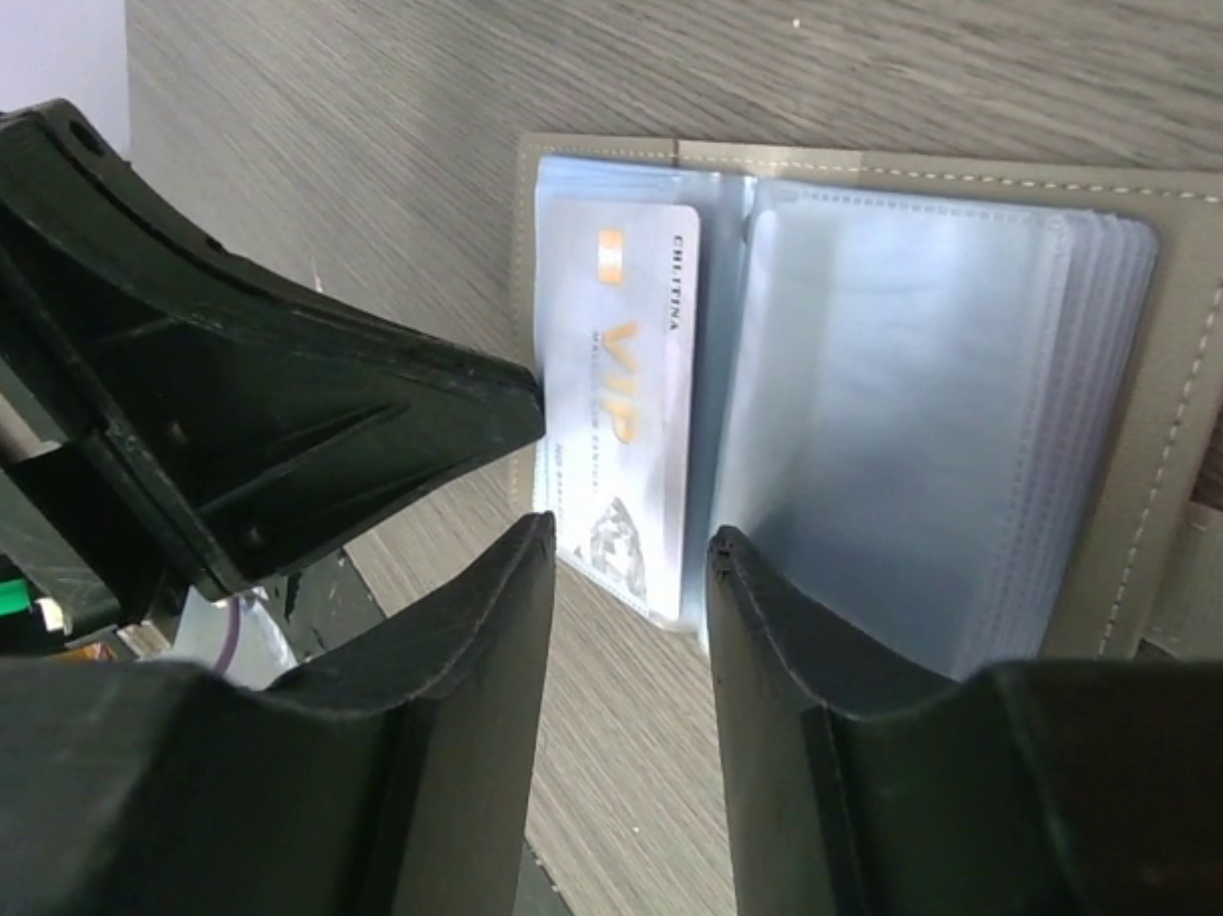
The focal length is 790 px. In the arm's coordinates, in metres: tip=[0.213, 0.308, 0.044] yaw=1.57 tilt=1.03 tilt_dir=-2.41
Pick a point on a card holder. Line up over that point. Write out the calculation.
Card holder: pixel (1211, 219)
Going straight down, the gripper lands at: (691, 519)
Offset right in the image ≈ 0.081 m
Offset up in the image ≈ 0.055 m
Image right, in the arm's axes = (cos(yaw), sin(yaw)) = (cos(1.57), sin(1.57)) = (0.001, 1.000)
Image up, in the arm's axes = (-sin(yaw), cos(yaw)) = (-1.000, 0.001)
Move = offset right · image right + offset up · image up = 0.081 · (0.001, 1.000) + 0.055 · (-1.000, 0.001) = (-0.055, 0.081) m
Target = tip + move = (0.213, 0.308) + (-0.055, 0.081) = (0.158, 0.389) m
Distance to move = √((-0.055)² + 0.081²) = 0.098 m
Lined up to begin with (within 0.02 m)? 0.098 ≥ 0.02, so no
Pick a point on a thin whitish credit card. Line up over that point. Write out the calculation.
Thin whitish credit card: pixel (613, 262)
Going straight down, the gripper lands at: (691, 519)
Offset right in the image ≈ -0.020 m
Offset up in the image ≈ 0.052 m
Image right, in the arm's axes = (cos(yaw), sin(yaw)) = (cos(1.57), sin(1.57)) = (0.001, 1.000)
Image up, in the arm's axes = (-sin(yaw), cos(yaw)) = (-1.000, 0.001)
Move = offset right · image right + offset up · image up = -0.020 · (0.001, 1.000) + 0.052 · (-1.000, 0.001) = (-0.052, -0.020) m
Target = tip + move = (0.213, 0.308) + (-0.052, -0.020) = (0.161, 0.288) m
Distance to move = √((-0.052)² + (-0.020)²) = 0.056 m
Lined up to begin with (within 0.02 m)? 0.056 ≥ 0.02, so no
